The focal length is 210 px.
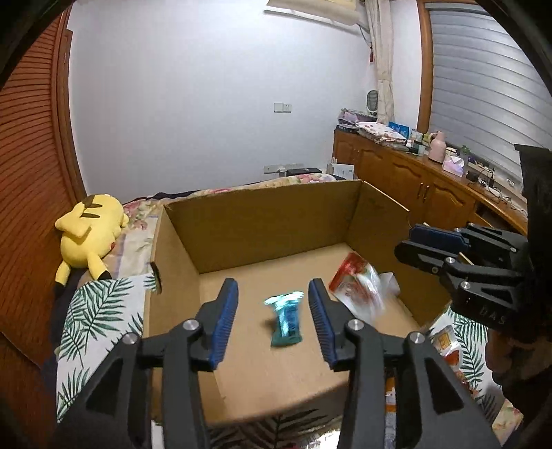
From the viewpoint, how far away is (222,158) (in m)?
1.824

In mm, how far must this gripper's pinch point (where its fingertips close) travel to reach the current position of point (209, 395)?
128

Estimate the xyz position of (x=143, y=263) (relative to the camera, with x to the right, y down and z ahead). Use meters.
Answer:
(-0.489, 0.126, 0.676)

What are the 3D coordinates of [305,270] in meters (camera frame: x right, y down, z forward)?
(0.050, 0.064, 0.328)

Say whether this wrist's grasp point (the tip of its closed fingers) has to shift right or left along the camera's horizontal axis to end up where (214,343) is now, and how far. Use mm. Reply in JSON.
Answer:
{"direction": "left", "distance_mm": 23}

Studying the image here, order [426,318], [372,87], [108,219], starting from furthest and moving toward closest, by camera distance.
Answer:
[372,87] > [108,219] > [426,318]

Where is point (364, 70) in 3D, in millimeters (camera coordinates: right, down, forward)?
(980, -1725, 1674)

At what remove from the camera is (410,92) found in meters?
1.336

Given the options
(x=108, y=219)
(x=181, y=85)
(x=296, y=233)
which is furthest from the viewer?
(x=181, y=85)

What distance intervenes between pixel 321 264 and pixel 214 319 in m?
0.277

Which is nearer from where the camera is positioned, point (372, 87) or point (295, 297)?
point (295, 297)

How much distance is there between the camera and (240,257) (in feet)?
1.052

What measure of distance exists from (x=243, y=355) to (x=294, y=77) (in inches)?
81.68

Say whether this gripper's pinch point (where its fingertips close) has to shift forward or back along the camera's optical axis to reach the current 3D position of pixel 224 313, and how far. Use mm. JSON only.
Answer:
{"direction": "back", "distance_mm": 41}

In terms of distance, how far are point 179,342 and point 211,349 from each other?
0.013 m

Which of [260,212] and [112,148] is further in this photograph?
[112,148]

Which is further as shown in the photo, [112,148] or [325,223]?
[112,148]

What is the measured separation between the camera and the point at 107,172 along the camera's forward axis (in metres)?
1.443

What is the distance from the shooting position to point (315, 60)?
1522 millimetres

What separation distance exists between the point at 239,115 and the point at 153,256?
1.817 meters

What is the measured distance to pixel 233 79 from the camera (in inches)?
56.61

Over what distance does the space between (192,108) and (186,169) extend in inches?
21.84

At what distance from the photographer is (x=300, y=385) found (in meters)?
0.179

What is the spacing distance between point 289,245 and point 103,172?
1998mm

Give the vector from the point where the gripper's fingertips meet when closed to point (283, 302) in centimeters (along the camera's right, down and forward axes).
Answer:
(1.1, 4.4, 8.9)

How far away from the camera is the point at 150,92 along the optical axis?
48.80 inches

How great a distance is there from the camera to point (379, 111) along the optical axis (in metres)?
1.614
